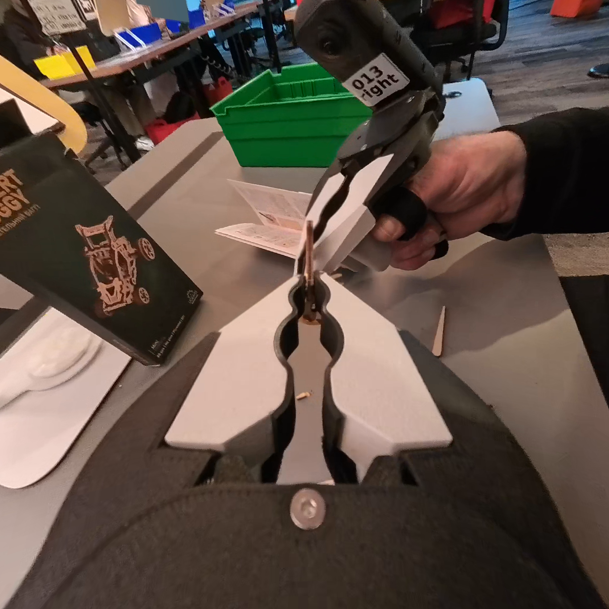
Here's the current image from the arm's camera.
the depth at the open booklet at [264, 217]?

38.5 cm

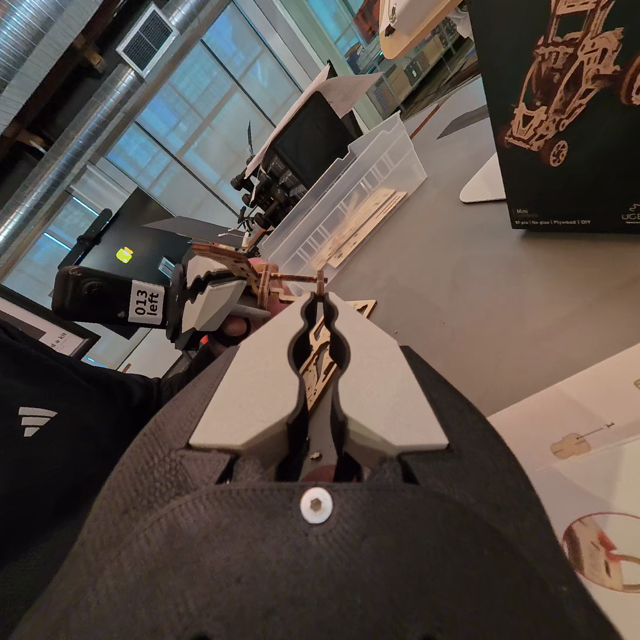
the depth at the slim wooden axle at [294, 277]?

16.1 cm

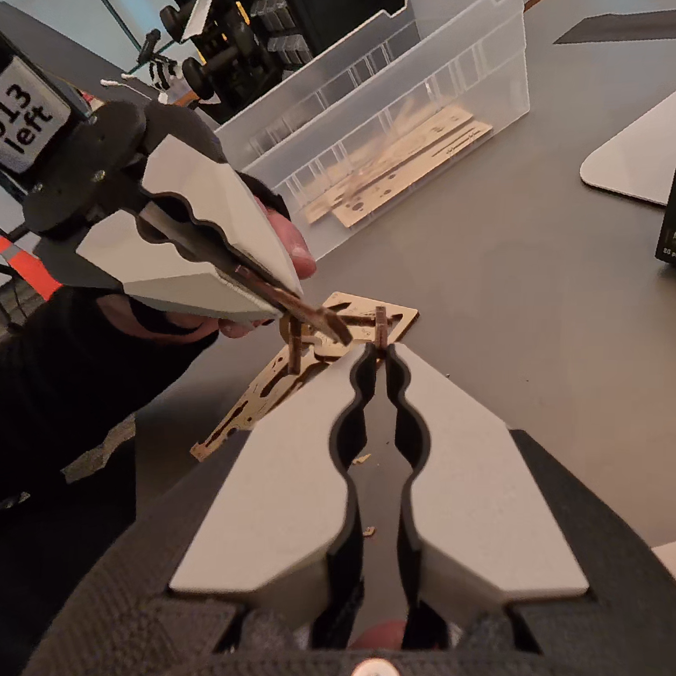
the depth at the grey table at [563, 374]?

21.0 cm

